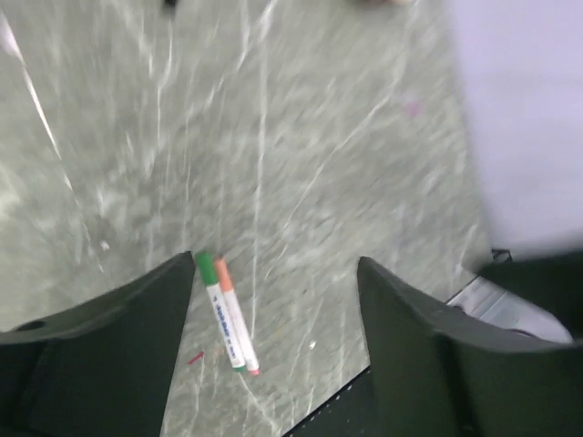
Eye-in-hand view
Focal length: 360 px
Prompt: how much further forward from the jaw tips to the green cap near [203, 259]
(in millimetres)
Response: Approximately 100 mm

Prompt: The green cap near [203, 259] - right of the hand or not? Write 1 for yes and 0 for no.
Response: 0

